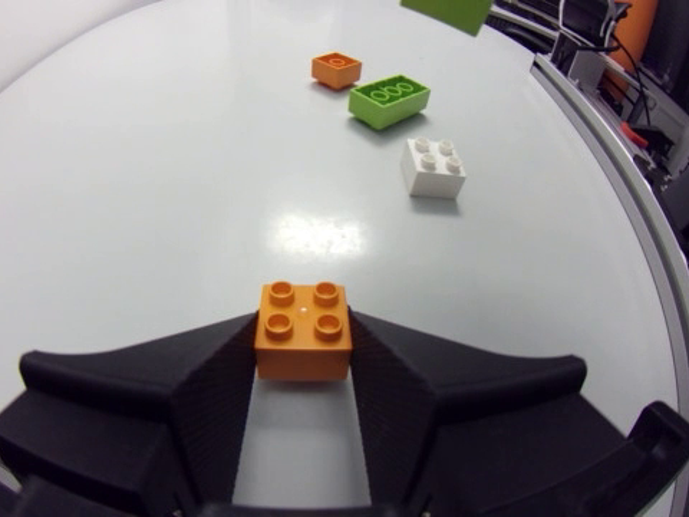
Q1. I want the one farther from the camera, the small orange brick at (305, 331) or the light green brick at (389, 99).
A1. The light green brick is further away.

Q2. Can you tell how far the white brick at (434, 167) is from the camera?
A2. Looks like 17.3 cm.

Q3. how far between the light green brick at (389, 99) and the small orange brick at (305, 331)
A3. They're about 18.5 cm apart.

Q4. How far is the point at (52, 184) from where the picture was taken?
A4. Looks like 15.7 cm.

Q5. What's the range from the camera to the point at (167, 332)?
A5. The camera is 12.1 cm from the point at (167, 332).

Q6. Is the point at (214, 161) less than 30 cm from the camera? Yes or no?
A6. Yes

